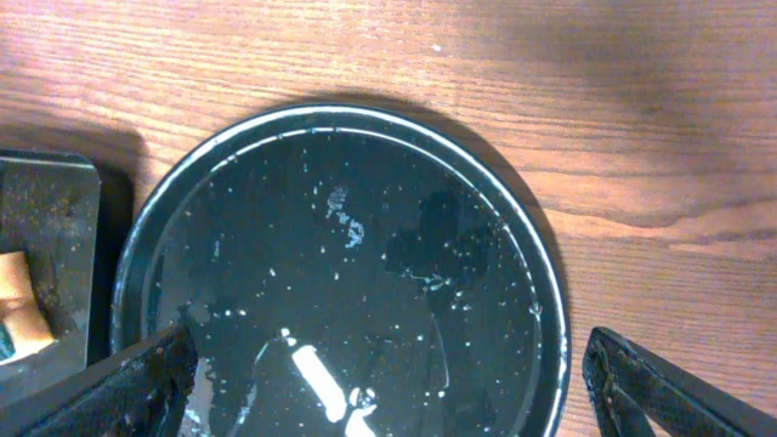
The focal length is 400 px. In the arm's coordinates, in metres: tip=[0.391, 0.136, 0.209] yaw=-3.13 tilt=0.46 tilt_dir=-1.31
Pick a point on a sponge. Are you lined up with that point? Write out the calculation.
Sponge: at (26, 334)
Spot straight below the gripper: (419, 267)
Offset right in the picture ≈ -0.334 m
Offset up in the picture ≈ -0.063 m
Picture right, in the arm's axes = (cos(yaw), sin(yaw)) = (cos(-3.13), sin(-3.13)) = (-1.000, -0.012)
Picture up, in the arm's axes = (-sin(yaw), cos(yaw)) = (0.012, -1.000)
Move = offset right * picture right + offset up * picture up = -0.334 * (-1.000, -0.012) + (-0.063) * (0.012, -1.000) = (0.333, 0.067) m
Goal = tip + move = (0.391, 0.136) + (0.333, 0.067) = (0.724, 0.203) m
Length of the move = sqrt(0.333^2 + 0.067^2) = 0.340 m
Lined up (within 0.02 m)? 0.340 >= 0.02, so no
